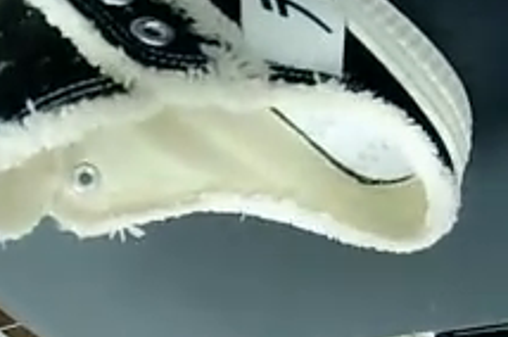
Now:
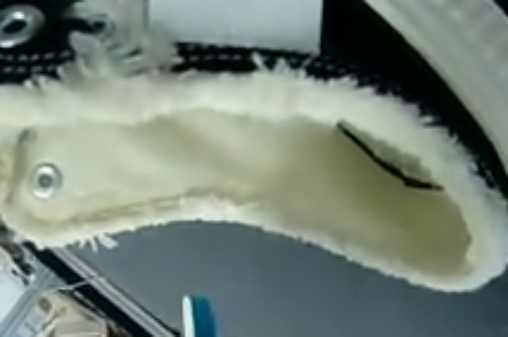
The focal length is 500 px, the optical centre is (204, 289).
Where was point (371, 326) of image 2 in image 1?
[305, 319]
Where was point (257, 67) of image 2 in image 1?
[317, 82]
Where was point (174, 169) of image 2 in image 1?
[194, 171]
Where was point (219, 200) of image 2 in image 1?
[230, 194]
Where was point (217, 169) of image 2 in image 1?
[229, 170]
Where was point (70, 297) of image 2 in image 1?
out of view
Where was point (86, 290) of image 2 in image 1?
out of view
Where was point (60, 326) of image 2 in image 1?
out of view
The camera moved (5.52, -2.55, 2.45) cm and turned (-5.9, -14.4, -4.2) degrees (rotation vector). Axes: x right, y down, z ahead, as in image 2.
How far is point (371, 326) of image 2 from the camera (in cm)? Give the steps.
In image 1: (305, 319)
Lens distortion: too large to triangulate
Depth by eye ≈ 30.2 cm
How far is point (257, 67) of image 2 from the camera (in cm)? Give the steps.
In image 1: (317, 82)
Lens distortion: too large to triangulate
Depth by eye ≈ 8.4 cm
